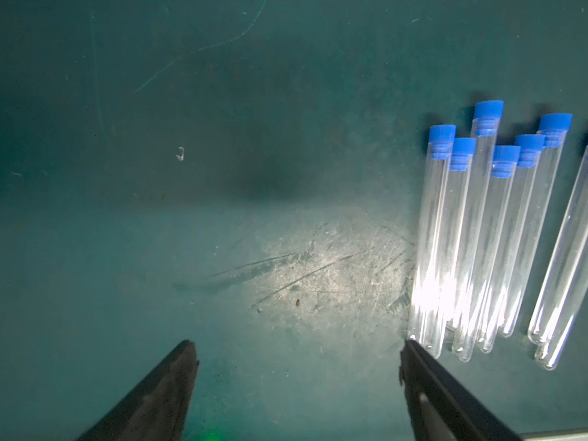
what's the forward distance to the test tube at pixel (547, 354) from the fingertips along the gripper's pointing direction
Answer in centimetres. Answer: 7.6 centimetres
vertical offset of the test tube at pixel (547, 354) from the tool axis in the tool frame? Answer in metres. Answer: down: 0.101 metres
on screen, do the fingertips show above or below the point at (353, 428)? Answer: above
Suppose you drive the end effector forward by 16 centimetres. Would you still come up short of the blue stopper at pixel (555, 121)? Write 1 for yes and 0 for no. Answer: 0
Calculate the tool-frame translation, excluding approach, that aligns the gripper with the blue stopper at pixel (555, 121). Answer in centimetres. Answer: right: 17.2 centimetres, up: 6.6 centimetres
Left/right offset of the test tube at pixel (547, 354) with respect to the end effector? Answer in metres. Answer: right: 0.208 metres
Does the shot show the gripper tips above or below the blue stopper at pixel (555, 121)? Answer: below
